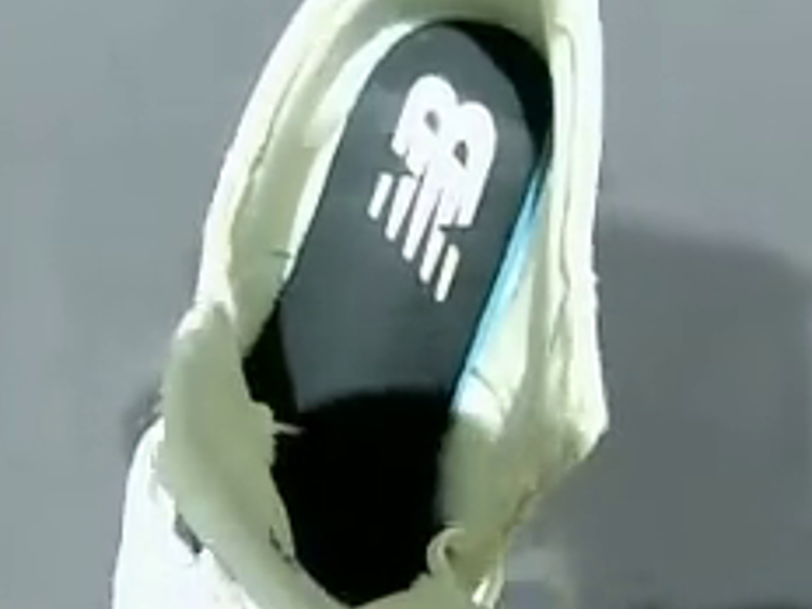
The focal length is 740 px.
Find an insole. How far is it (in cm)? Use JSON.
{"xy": [362, 351], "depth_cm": 19.8}
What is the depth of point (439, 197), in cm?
19.4
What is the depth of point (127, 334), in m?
0.238
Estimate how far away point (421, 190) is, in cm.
19.4
